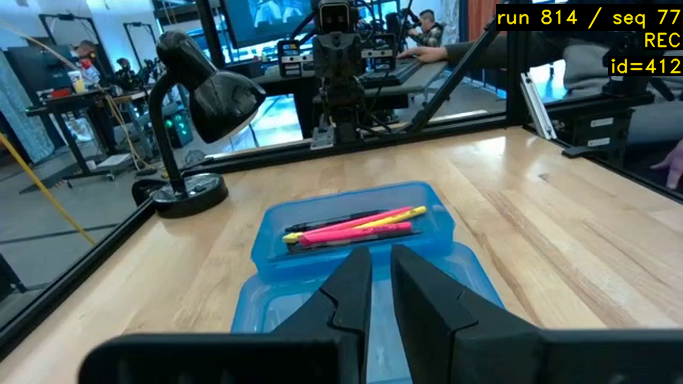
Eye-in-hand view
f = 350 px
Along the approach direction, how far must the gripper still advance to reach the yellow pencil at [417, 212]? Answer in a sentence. Along where the gripper points, the separation between its tips and the yellow pencil at [417, 212] is 29.6 centimeters.
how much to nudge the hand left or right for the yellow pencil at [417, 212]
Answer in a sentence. With respect to the gripper tips, the lateral displacement of the yellow pencil at [417, 212] is 7.9 centimeters right.
